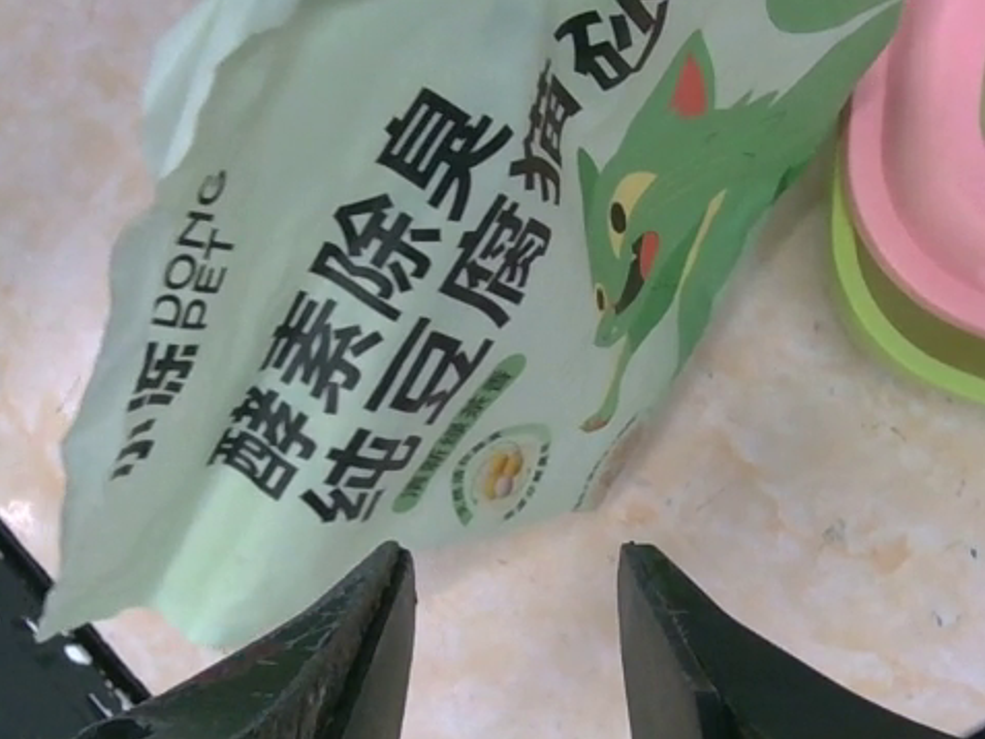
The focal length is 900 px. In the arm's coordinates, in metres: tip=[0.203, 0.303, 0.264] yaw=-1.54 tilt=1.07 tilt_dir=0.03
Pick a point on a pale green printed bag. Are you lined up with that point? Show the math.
Pale green printed bag: pixel (490, 124)
Spot straight below the gripper: (526, 595)
Gap right in the image ≈ -0.006 m
Gap up in the image ≈ 0.089 m
Image right, in the arm's axes = (cos(yaw), sin(yaw)) = (cos(-1.54), sin(-1.54)) = (0.031, -1.000)
Image up, in the arm's axes = (-sin(yaw), cos(yaw)) = (1.000, 0.031)
Move = gap right × image right + gap up × image up = -0.006 × (0.031, -1.000) + 0.089 × (1.000, 0.031) = (0.089, 0.009) m
Goal = tip + move = (0.203, 0.303) + (0.089, 0.009) = (0.292, 0.312) m
Length of the move = √(0.089² + 0.009²) = 0.089 m
Lined up (within 0.02 m)? 0.089 ≥ 0.02, so no
